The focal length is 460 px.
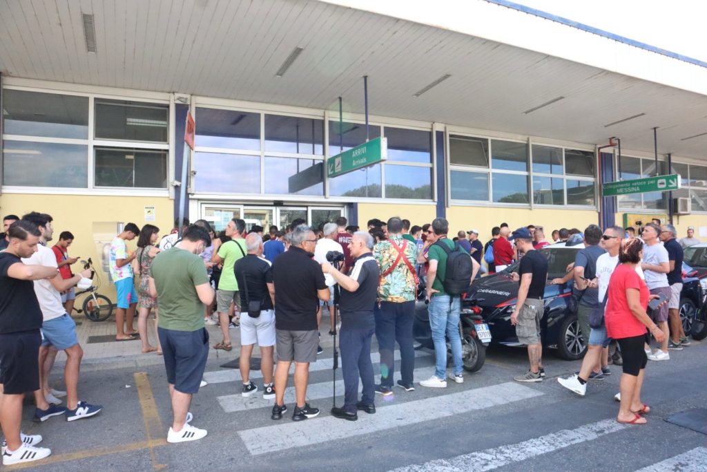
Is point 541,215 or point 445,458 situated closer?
point 445,458

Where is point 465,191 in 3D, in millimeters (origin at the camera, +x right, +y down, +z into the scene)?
(3354, -1321, 13820)

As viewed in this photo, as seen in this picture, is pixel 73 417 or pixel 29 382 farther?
pixel 73 417

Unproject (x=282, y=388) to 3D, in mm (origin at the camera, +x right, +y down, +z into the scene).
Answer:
(-669, 1441, 4367)

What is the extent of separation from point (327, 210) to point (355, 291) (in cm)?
771

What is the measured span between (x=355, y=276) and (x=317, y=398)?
1.57 meters

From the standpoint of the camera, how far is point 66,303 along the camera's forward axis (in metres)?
7.30

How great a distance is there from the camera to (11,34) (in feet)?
24.6

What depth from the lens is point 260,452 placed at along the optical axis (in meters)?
3.71

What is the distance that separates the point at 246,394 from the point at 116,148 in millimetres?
7287

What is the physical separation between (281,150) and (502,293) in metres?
7.05

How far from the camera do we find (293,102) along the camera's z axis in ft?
36.8

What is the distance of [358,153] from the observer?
9633 mm

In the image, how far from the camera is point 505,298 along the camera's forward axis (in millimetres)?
6121

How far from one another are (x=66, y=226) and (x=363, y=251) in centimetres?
769

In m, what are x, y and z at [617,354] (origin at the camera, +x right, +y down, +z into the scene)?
(3.61, 1.63, 6.33)

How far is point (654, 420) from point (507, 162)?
11.2 m

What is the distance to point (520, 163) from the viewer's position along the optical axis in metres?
14.8

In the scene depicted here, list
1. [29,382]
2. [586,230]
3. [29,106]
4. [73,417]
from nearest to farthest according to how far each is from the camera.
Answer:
[29,382] → [73,417] → [586,230] → [29,106]

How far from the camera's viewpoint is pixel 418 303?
660cm

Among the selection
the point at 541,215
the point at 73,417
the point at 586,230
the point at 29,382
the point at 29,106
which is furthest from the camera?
the point at 541,215

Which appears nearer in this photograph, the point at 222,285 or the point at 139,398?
the point at 139,398

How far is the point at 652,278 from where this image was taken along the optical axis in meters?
6.82
